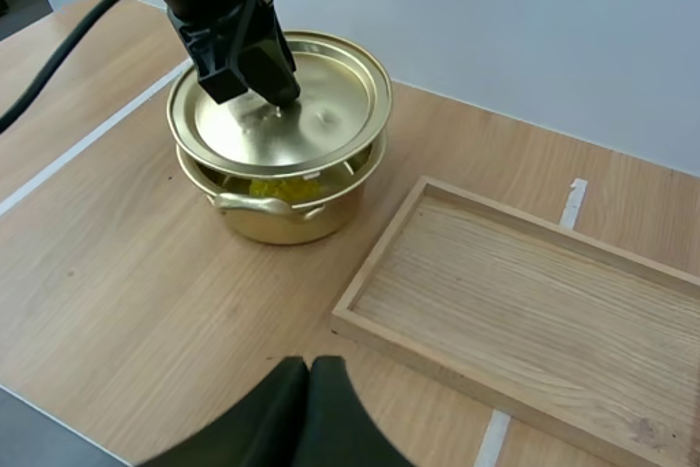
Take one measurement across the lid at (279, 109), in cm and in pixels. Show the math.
Actual size ≈ 16.5 cm
Endpoints: (181, 147), (384, 70)
Size in pixels = √((384 − 181)² + (147 − 70)²) = 217 px
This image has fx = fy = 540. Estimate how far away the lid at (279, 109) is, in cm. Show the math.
Distance from the camera = focal length × actual size / size in pixels = 540 × 16.5 / 217 = 41.1 cm
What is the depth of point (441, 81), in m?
0.57
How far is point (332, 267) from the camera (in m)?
0.43
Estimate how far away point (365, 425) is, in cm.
8.4
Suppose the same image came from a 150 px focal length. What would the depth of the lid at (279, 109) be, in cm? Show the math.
Distance from the camera = focal length × actual size / size in pixels = 150 × 16.5 / 217 = 11.4 cm
